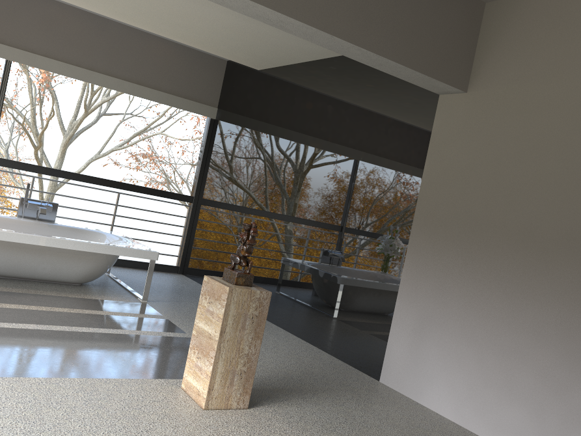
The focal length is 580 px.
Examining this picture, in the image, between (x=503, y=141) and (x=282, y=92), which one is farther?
(x=282, y=92)

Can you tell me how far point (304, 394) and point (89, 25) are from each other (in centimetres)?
520

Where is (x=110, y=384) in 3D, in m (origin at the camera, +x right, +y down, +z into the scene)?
(-1.03, 0.95, 3.30)

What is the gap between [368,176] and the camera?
5.10m

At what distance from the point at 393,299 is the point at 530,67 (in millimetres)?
1969

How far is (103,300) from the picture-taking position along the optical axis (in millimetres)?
5328

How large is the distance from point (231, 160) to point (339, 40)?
3764 mm

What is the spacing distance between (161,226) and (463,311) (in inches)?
254

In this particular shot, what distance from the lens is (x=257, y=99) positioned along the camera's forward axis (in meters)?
6.98

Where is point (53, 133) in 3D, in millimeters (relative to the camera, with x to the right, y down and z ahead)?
(-3458, -1239, 8310)

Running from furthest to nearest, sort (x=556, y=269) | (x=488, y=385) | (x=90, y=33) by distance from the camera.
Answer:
(x=90, y=33) > (x=488, y=385) > (x=556, y=269)

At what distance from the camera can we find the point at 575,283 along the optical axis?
3.45 metres

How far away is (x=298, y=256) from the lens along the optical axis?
5757 mm

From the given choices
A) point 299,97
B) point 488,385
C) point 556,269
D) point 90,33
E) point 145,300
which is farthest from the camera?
point 90,33

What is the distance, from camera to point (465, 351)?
3997 mm

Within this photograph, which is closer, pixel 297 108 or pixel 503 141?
pixel 503 141

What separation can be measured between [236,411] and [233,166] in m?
4.30

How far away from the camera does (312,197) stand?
573cm

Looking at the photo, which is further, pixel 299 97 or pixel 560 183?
pixel 299 97

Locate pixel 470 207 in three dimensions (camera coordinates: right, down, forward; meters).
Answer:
(1.28, -0.08, 4.15)

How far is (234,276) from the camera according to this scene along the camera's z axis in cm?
335

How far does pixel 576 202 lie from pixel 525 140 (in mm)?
568

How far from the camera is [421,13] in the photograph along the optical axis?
4.00 metres
